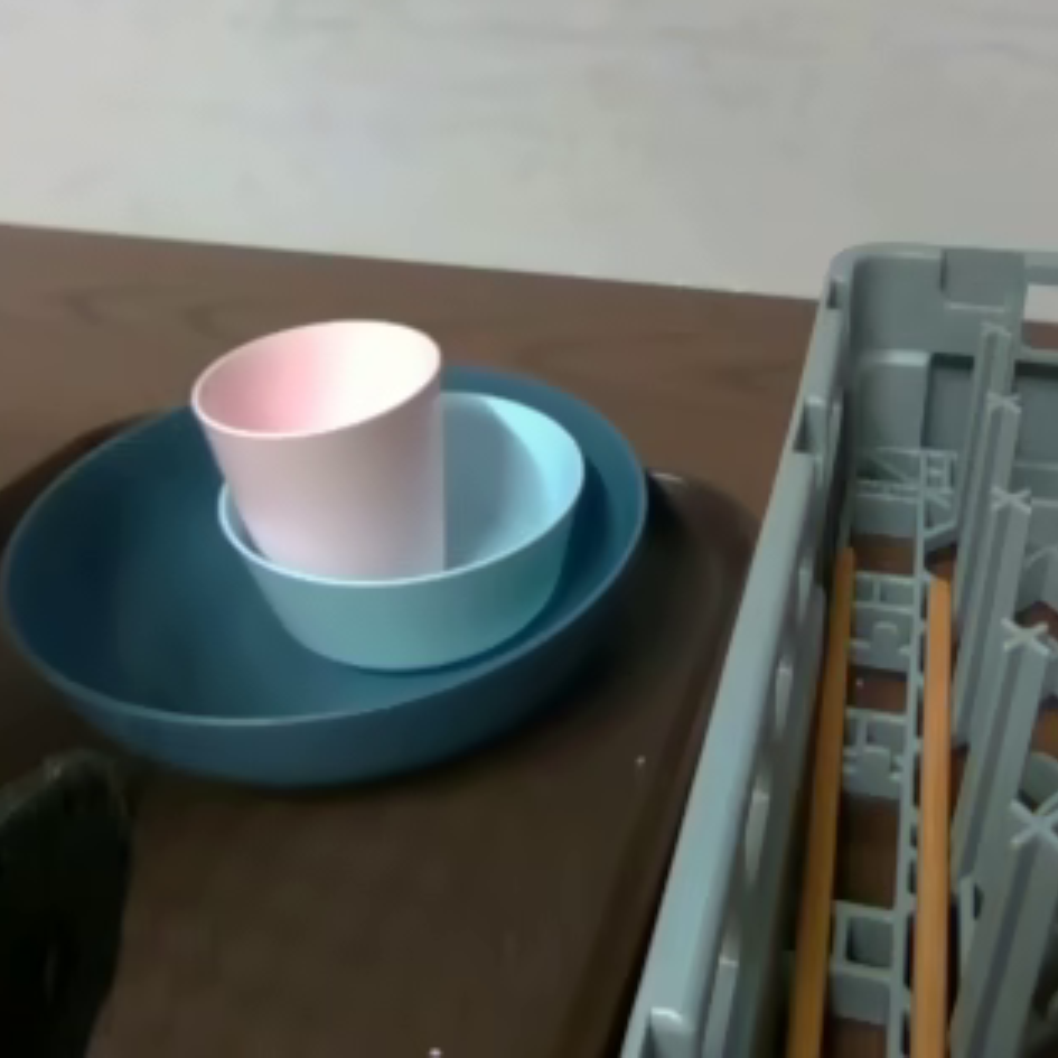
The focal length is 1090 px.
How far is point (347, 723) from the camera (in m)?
0.281
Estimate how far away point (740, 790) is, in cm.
18.0
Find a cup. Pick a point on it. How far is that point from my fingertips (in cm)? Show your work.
Where the fingertips would meet: pixel (642, 849), depth ≈ 9.5 cm
Cup: pixel (314, 401), depth ≈ 35.6 cm
Ahead = object depth - fingertip depth = 35.6 - 9.5 = 26.1 cm
Right of the fingertips ≈ -10.8 cm
Down from the fingertips ≈ -5.0 cm
Distance = sqrt(ahead^2 + right^2 + down^2) = sqrt(26.1^2 + (-10.8)^2 + (-5.0)^2) = 28.7 cm
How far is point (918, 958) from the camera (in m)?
0.244
